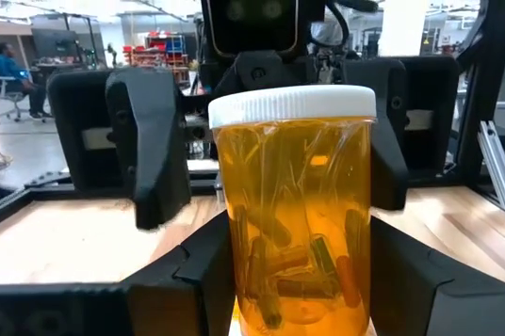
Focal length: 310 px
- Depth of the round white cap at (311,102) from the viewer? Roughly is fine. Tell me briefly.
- From the viewpoint of this photo, the round white cap at (311,102) is 0.07 m away.
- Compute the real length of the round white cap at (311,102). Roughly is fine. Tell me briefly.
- Along its longest axis, the round white cap at (311,102) measures 0.04 m.
